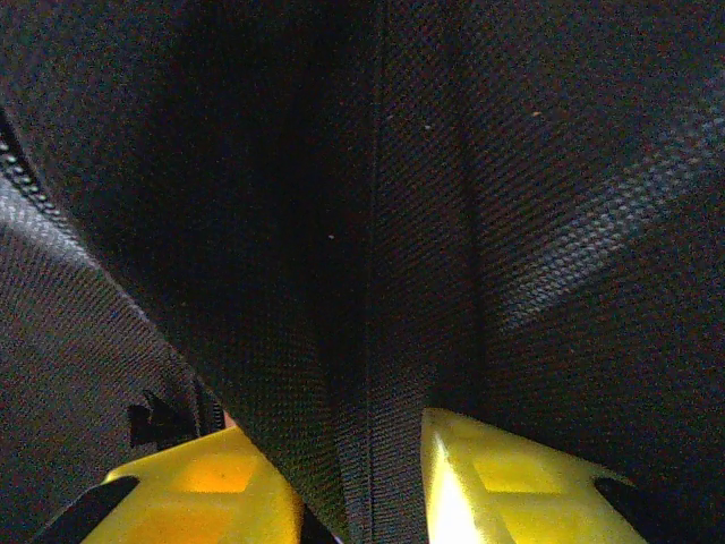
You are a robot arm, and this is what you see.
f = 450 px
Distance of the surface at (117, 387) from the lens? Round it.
13cm.
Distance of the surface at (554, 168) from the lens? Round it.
7cm.
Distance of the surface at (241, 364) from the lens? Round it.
7cm.
